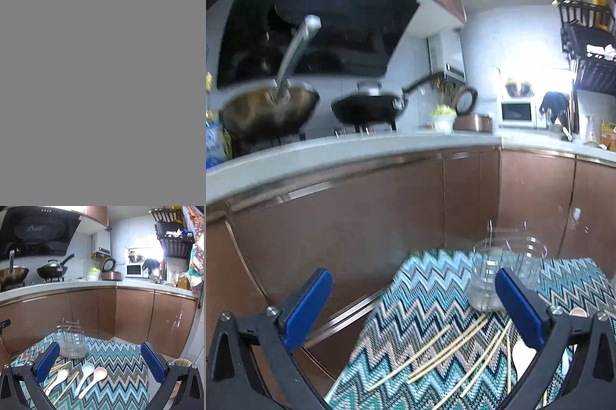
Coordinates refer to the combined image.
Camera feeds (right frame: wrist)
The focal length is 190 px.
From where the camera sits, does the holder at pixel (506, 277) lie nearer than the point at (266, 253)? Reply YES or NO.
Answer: YES
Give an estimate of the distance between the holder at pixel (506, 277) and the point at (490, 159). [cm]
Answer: 91.6 cm
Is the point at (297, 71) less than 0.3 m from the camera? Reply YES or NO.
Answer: NO
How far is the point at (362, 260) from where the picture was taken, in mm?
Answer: 423 mm
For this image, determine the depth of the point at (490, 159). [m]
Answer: 0.901 m
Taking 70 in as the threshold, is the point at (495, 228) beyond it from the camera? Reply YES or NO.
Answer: NO
